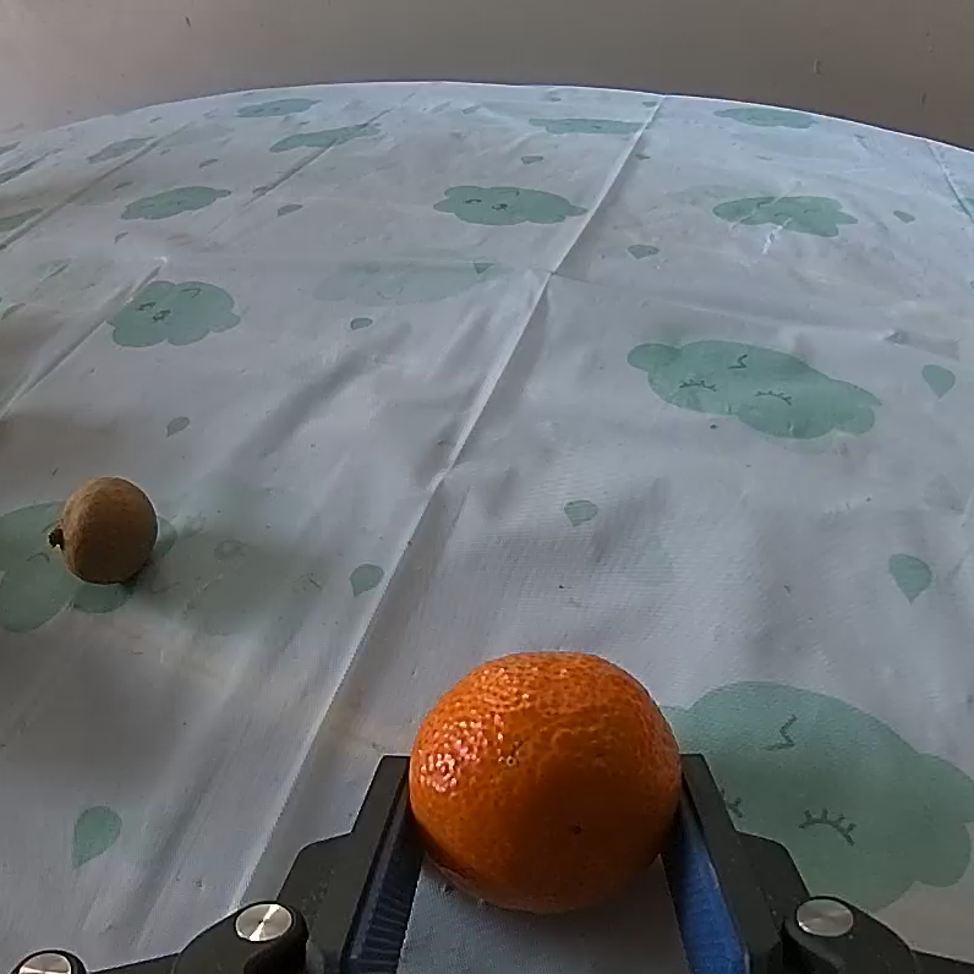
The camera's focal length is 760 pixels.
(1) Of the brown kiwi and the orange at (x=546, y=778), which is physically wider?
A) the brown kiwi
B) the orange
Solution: B
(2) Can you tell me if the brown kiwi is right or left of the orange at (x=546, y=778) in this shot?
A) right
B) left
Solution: B
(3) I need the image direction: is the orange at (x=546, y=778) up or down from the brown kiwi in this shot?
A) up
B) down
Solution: B
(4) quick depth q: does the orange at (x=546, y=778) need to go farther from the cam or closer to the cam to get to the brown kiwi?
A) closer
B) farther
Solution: B
